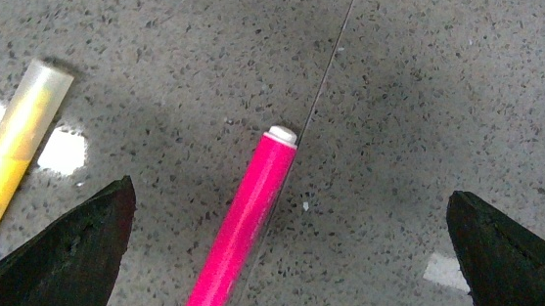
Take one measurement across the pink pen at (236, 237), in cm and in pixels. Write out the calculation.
Actual size ≈ 1.5 cm
Opposite edges: (219, 230), (252, 244)
Size in the image = √((252 - 219)² + (244 - 230)²) = 36 px
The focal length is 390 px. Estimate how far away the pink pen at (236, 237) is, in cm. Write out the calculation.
Distance = focal length · actual size / size in the image = 390 · 1.5 / 36 = 16.2 cm
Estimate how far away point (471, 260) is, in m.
0.091
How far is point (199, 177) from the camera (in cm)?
15.9
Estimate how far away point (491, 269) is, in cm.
8.4
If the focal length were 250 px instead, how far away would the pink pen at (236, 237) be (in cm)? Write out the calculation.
Distance = focal length · actual size / size in the image = 250 · 1.5 / 36 = 10.4 cm
